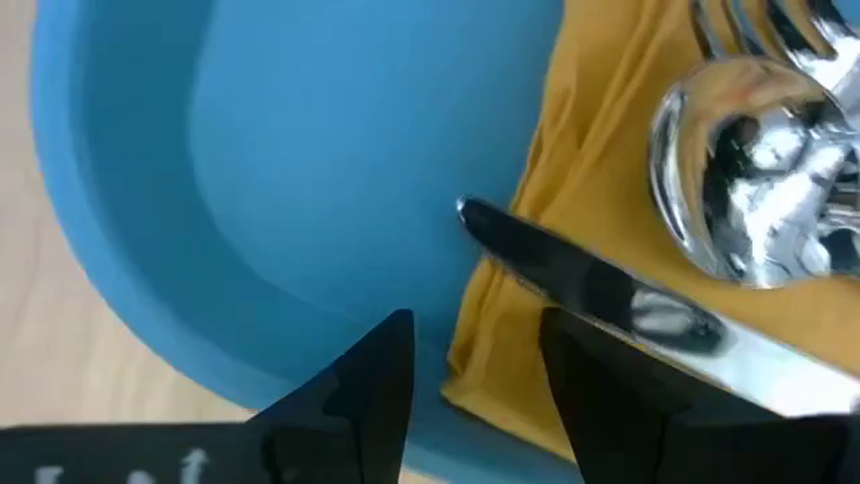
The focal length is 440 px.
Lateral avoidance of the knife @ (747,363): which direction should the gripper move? Left
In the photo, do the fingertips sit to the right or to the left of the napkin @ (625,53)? Left
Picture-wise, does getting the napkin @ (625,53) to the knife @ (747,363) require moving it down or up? Down
